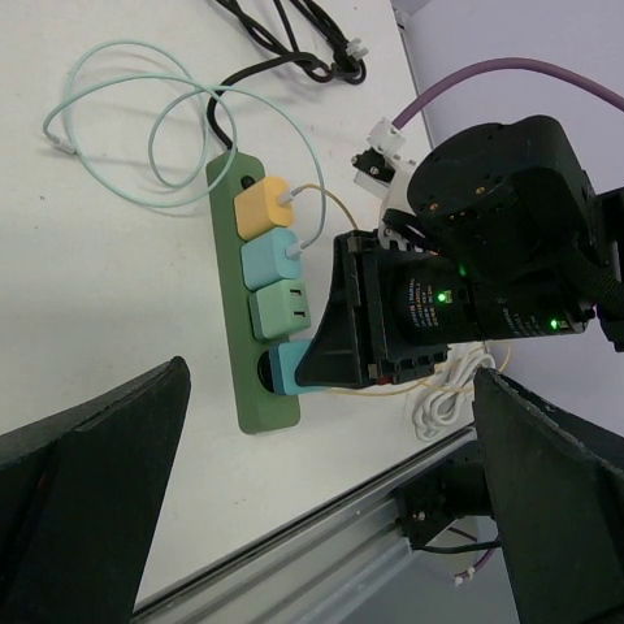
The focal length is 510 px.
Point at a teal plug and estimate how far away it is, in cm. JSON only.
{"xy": [278, 306], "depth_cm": 39.5}
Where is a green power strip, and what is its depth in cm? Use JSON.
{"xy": [264, 410], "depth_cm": 41.1}
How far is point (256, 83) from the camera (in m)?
0.542
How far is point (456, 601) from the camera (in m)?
0.590
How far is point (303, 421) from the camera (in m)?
0.478
